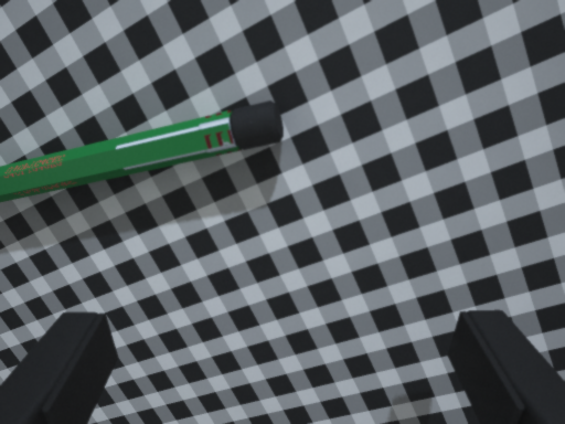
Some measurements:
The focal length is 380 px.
Taking 6 inches as the threshold, is the surface at (510, 16) beyond it from the camera? Return a boolean. -> False
What depth does the camera see the pencil at (145, 151) at? [inches] Number only. -> 3.8
Which one is more distant from the lens: the surface at (137, 205) or the surface at (562, 29)? -> surface at (137, 205)
How far does the surface at (418, 123) lie from the point of view of this shot? [inches] Number only. -> 3.6
Now find how far the pencil at (145, 151) is from the surface at (562, 29). [inches] Number only. -> 3.9
The surface at (418, 123) to the surface at (137, 205), how far? [inches] Number only. -> 3.2
